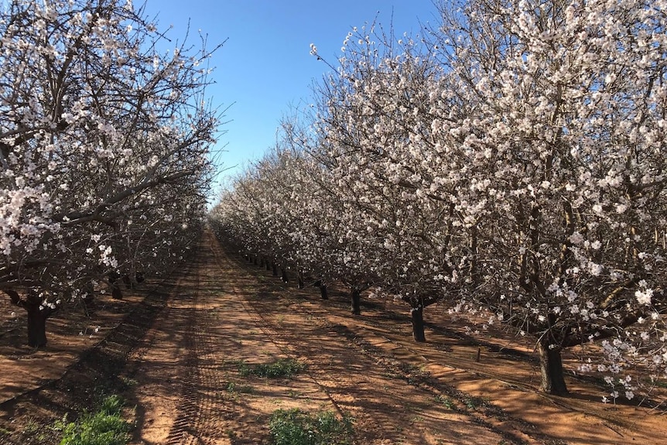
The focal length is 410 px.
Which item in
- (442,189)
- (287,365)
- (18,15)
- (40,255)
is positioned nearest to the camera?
(18,15)

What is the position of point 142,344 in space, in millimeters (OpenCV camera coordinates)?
(-5696, 3651, 12258)

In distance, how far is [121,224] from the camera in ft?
24.7

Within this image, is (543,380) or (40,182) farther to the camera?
(543,380)

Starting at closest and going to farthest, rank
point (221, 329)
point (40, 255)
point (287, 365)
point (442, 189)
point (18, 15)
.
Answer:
1. point (18, 15)
2. point (40, 255)
3. point (442, 189)
4. point (287, 365)
5. point (221, 329)

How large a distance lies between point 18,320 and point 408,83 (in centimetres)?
1409

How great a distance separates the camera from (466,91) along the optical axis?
889 centimetres

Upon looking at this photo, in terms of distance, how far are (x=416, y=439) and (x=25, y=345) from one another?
1103cm

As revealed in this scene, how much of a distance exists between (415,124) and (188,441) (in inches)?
296

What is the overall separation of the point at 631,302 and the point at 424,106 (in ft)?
17.2

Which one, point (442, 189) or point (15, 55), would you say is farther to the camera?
point (442, 189)

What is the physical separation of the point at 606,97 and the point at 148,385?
9849 mm

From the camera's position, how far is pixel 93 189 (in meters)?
8.29

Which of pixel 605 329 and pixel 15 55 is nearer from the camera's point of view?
pixel 15 55

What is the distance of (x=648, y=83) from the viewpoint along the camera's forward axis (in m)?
5.96

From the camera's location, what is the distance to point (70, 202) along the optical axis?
285 inches

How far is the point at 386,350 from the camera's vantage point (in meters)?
11.7

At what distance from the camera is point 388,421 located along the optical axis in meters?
7.07

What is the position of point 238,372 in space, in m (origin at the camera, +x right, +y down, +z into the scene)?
(-2.20, 3.48, 9.51)

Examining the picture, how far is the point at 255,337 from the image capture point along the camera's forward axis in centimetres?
1277

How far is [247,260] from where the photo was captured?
143 feet

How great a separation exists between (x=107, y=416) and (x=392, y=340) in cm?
820

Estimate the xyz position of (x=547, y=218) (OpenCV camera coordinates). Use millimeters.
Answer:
(4243, -77, 8141)
